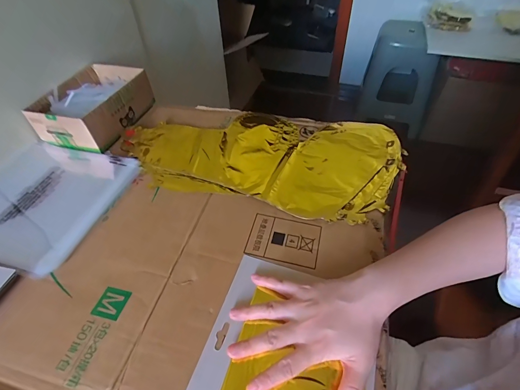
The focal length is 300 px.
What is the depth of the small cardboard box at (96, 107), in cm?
56.2
